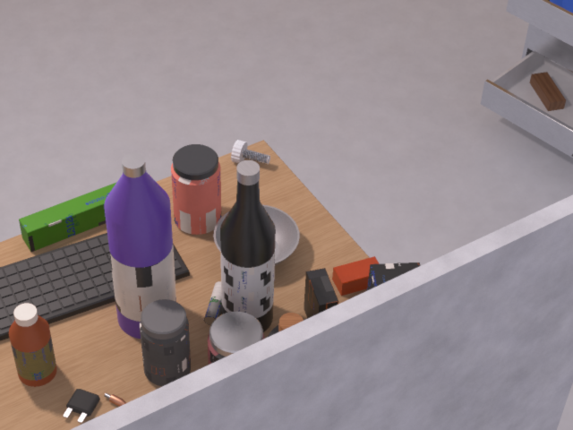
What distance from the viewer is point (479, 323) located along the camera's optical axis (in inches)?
47.75

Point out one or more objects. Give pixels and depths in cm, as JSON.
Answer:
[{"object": "bolt", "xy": [246, 153], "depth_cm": 192.8}, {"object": "battery", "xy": [214, 305], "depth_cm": 169.6}]

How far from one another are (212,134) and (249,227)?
1.609 m

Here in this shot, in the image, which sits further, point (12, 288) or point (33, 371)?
point (12, 288)

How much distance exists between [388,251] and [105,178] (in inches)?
29.94

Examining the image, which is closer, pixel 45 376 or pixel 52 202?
pixel 45 376

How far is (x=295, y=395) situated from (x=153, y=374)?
535 millimetres

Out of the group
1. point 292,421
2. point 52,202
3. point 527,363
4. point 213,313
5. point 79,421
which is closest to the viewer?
point 292,421

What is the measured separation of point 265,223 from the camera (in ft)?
5.087

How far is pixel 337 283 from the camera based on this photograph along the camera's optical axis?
174.2cm

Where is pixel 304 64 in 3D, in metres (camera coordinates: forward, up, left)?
(3.355, 0.440, -0.054)

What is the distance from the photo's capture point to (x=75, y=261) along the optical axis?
1755 mm

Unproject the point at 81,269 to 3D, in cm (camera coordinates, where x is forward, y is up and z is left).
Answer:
(174.4, -8.2, 31.1)

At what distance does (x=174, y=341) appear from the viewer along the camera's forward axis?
1544 millimetres

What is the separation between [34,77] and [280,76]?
0.702 meters

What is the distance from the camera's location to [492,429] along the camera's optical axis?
4.632 feet

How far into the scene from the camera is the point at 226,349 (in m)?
1.541

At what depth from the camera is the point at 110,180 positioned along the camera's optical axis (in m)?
2.986
